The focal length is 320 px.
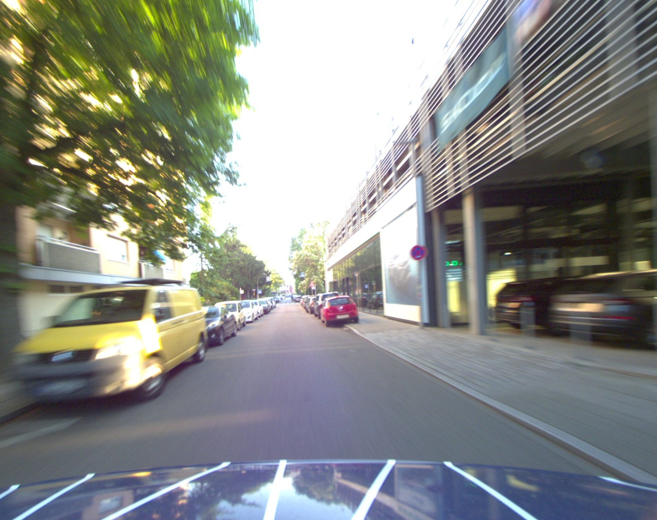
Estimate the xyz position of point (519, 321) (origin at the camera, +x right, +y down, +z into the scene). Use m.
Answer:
(5.28, 1.82, 9.81)

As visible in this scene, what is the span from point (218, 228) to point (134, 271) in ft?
47.0

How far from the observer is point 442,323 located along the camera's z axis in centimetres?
1235

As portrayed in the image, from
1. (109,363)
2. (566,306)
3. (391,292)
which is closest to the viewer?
(109,363)

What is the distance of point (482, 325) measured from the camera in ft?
33.9

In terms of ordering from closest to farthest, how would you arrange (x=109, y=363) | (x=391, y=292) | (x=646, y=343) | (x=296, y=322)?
(x=109, y=363) → (x=646, y=343) → (x=391, y=292) → (x=296, y=322)

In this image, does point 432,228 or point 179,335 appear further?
point 432,228

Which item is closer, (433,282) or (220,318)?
(220,318)

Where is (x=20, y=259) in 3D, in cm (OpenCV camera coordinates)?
(-686, -5, 626)

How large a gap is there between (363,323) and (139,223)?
36.3ft

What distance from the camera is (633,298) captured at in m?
7.50

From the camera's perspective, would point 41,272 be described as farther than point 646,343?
Yes

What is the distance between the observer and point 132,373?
415cm

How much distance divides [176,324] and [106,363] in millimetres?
2056

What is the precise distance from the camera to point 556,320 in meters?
8.65

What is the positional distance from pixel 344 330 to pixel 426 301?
3797mm

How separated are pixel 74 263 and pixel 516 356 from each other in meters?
16.1

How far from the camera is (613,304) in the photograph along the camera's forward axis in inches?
294

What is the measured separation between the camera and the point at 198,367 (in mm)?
7261

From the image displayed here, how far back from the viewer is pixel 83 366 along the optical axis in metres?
3.82

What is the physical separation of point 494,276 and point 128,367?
12.9 m

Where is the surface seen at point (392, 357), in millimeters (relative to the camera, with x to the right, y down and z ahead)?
(1557, 2498, 8231)

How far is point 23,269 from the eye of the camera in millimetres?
6267
